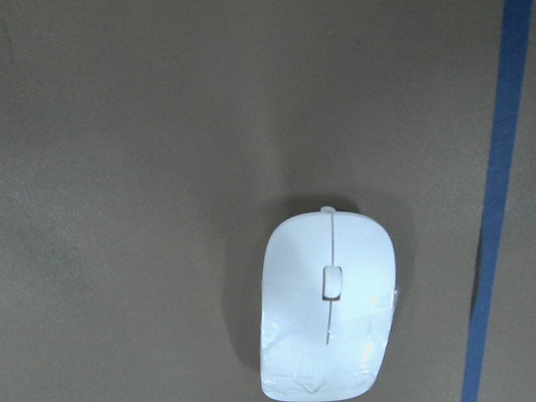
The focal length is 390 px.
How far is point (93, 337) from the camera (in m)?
0.195
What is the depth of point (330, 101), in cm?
14.8
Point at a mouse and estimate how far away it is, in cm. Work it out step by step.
Position in the image: (328, 292)
Endpoints: (262, 303), (395, 306)
Size in the image = √((395 − 262)² + (306 − 303)²) = 133 px
Real size ≈ 5.8 cm
Depth = focal length × real size ÷ size in the image = 390 × 5.8 ÷ 133 = 17.0 cm
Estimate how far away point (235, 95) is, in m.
0.145
